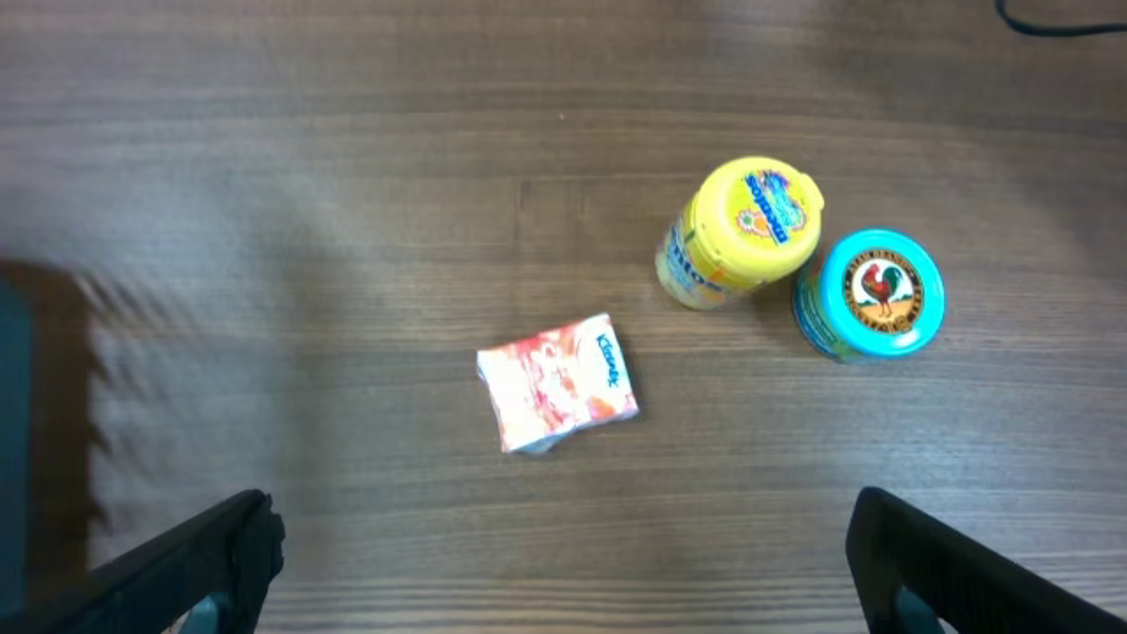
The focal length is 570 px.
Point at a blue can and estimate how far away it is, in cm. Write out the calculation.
Position in the image: (870, 298)
Edge pixels: (795, 303), (942, 286)
Size in pixels = √((942 - 795)² + (303 - 286)²) = 148 px
Physical size ≈ 7.9 cm
Distance = focal length × physical size / size in pixels = 570 × 7.9 / 148 = 30.4 cm
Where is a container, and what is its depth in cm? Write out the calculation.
Position in the image: (742, 236)
Edge pixels: (692, 199), (789, 273)
Size in pixels = √((789 - 692)² + (273 - 199)²) = 122 px
Physical size ≈ 5.4 cm
Distance = focal length × physical size / size in pixels = 570 × 5.4 / 122 = 25.2 cm
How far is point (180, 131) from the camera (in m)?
0.322
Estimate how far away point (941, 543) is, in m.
0.073
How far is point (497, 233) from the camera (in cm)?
33.0
